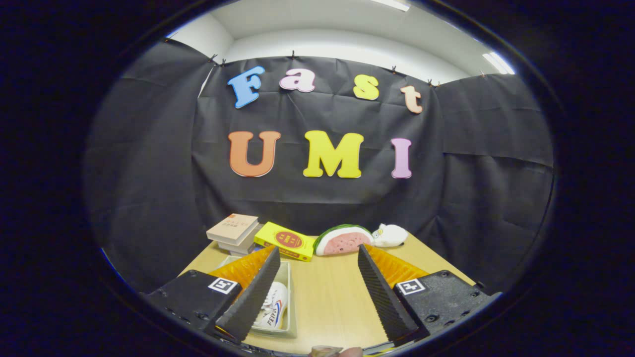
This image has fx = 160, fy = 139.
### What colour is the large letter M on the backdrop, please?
Yellow

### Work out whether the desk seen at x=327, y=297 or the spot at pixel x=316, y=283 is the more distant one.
Given the desk seen at x=327, y=297 and the spot at pixel x=316, y=283, the farther one from the lens is the spot at pixel x=316, y=283.

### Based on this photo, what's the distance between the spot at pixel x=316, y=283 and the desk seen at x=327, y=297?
The estimated distance from the desk seen at x=327, y=297 to the spot at pixel x=316, y=283 is 8.9 cm.

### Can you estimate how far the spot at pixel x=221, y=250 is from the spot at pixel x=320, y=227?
The spot at pixel x=221, y=250 lies at a distance from the spot at pixel x=320, y=227 of about 60.0 cm.

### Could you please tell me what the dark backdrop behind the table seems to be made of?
Fabric

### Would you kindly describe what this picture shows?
A fisheye view between two gripper fingers shows a light tabletop with a stack of books, a yellow box, a watermelon-slice-shaped item, a white object and a tray holding a white item, in front of a black curtain with colourful letters spelling "Fast UMI".

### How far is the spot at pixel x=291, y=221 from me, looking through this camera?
Seen from the camera, the spot at pixel x=291, y=221 lies at a depth of 93.0 cm.

